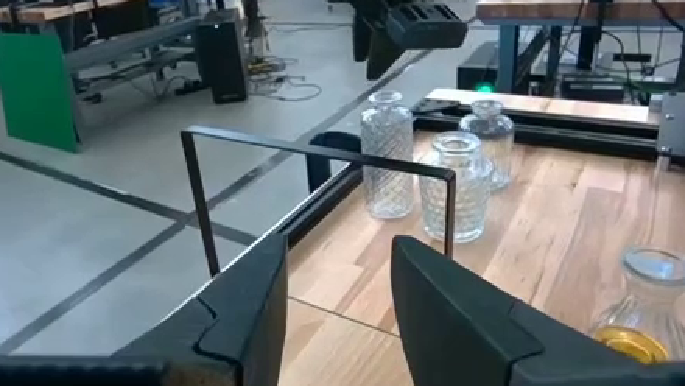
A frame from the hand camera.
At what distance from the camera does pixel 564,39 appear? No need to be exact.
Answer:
~2.6 m
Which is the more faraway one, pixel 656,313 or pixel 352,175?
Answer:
pixel 352,175
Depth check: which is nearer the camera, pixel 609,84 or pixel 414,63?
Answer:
pixel 609,84
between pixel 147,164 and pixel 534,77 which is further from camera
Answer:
pixel 147,164
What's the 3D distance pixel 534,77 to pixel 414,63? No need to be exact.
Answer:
~1.7 m
